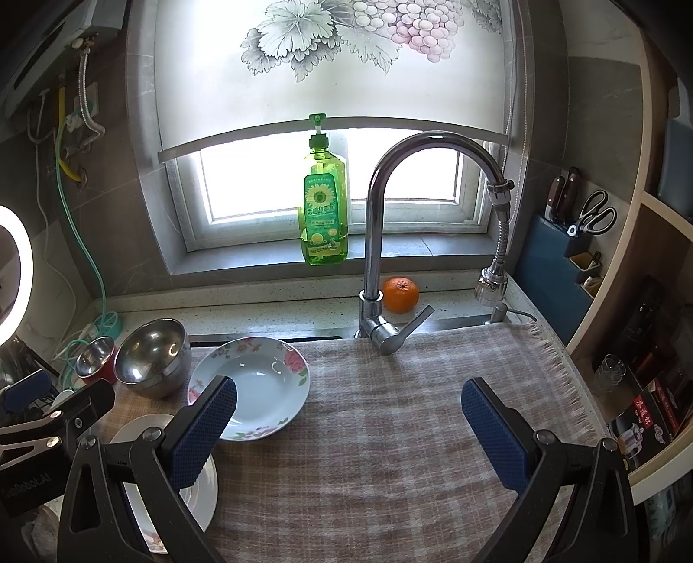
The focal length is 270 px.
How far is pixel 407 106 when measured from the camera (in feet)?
1.33

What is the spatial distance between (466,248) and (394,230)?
177 mm

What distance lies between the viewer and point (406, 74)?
1.191ft

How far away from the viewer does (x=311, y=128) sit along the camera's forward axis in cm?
42.5

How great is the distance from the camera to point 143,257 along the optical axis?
1.570 feet

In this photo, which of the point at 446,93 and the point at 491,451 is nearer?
the point at 491,451

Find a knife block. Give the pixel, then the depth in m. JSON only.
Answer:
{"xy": [563, 259], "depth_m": 0.399}

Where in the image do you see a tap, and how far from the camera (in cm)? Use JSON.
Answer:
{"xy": [372, 260], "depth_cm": 36.2}

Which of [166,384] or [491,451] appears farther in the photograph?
[166,384]

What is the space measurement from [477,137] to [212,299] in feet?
2.26

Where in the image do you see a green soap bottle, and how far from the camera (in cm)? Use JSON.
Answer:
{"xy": [325, 216], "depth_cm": 45.0}

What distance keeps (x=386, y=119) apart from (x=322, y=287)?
369 mm

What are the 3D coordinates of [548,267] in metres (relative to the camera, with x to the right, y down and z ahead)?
(0.425, -0.069, 0.448)

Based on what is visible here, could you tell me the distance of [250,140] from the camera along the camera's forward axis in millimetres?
489

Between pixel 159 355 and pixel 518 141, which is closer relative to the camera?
pixel 159 355

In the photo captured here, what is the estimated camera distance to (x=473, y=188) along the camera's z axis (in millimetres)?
610

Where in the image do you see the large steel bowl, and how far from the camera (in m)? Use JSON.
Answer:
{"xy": [151, 354], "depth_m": 0.355}

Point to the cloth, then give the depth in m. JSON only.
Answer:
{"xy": [390, 433], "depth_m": 0.306}

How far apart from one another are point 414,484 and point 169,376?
1.142 feet

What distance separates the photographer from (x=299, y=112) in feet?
1.33

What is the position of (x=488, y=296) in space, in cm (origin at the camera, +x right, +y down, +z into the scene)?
(21.2, -0.6, 36.4)

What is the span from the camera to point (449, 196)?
65.3 centimetres

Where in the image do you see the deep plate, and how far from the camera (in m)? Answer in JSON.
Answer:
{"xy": [256, 385], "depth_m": 0.361}
